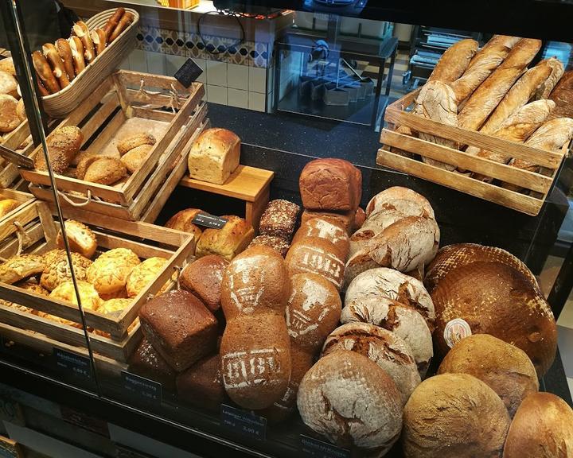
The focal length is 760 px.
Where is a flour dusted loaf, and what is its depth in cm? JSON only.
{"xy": [454, 419], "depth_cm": 152.5}
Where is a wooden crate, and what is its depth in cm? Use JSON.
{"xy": [467, 160], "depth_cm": 194.5}
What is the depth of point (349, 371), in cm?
154.1
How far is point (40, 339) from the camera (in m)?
1.85
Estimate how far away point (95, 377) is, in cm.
184.3
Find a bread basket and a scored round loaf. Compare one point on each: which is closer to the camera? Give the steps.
Bread basket: pixel (93, 68), depth ≈ 215.7 cm
Scored round loaf: pixel (496, 309), depth ≈ 177.2 cm
Compare the depths: 177.2 < 215.7
Closer: scored round loaf
